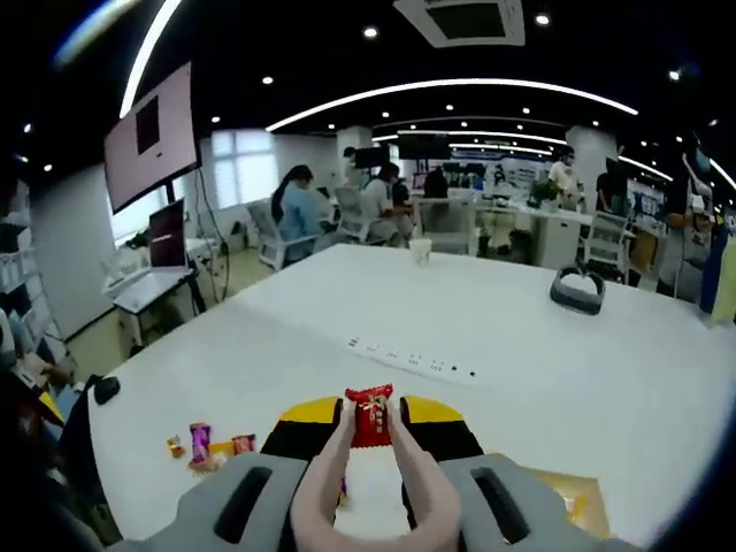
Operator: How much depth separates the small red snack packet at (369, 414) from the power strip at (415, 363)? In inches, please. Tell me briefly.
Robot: by 11.4 inches
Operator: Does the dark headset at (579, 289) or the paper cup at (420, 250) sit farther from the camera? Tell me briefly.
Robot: My answer is the paper cup.
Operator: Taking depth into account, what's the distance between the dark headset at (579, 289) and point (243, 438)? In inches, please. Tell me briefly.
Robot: Around 30.5 inches, point to point.
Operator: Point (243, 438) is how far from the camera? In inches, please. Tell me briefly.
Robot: 9.9 inches, roughly.
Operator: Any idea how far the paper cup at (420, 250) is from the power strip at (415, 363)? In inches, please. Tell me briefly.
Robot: Close to 18.5 inches.
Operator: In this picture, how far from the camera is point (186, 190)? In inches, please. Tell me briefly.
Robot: I'd estimate 127.3 inches.
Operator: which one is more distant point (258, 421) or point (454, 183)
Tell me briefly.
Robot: The more distant is point (454, 183).
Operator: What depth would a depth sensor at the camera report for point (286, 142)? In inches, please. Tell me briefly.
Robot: Estimated at 188.7 inches.
